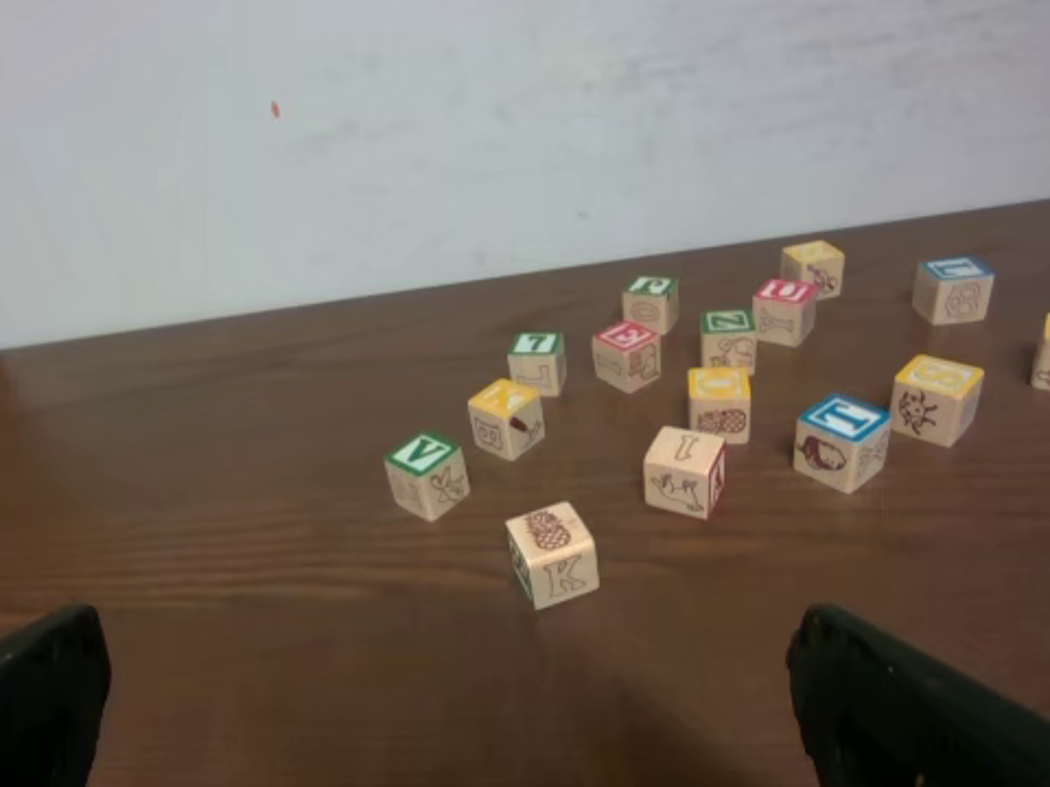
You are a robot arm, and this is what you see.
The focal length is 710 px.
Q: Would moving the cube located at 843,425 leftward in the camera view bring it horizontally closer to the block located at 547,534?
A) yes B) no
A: A)
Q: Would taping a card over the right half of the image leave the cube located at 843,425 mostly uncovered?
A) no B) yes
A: A)
